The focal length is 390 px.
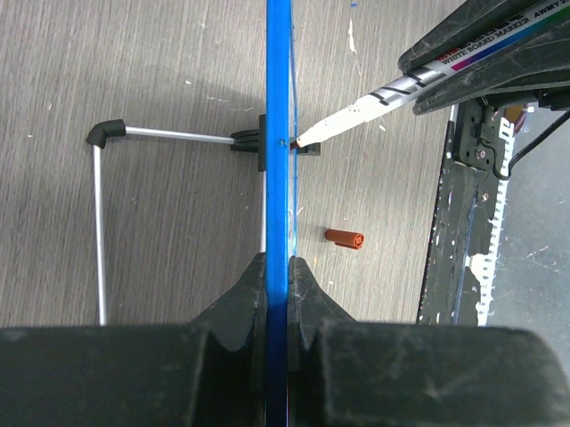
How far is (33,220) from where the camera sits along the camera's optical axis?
0.234 meters

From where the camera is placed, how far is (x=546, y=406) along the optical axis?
3.1 centimetres

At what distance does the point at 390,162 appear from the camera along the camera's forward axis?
388 mm

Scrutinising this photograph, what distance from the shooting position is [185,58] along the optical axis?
27.6 centimetres

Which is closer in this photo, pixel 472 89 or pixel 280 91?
pixel 280 91

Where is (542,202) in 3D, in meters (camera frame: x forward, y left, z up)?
(0.542, -0.364, 0.016)

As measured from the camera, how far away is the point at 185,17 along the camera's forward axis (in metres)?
0.274

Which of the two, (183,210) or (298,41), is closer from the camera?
(183,210)

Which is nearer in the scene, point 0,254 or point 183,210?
point 0,254

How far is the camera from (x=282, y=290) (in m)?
0.098

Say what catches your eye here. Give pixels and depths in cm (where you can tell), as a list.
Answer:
- thin wire stand (98, 222)
- small orange-brown cap (343, 237): 33.1 cm

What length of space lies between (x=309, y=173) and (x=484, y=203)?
10.18 inches

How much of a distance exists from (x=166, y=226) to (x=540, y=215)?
51.8 centimetres

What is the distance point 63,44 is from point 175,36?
0.072 meters

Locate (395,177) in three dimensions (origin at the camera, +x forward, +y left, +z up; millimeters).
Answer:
(393, -113, 37)

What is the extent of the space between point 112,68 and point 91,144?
0.053 meters

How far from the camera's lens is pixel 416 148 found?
0.407 m

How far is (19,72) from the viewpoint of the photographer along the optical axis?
22.5 centimetres
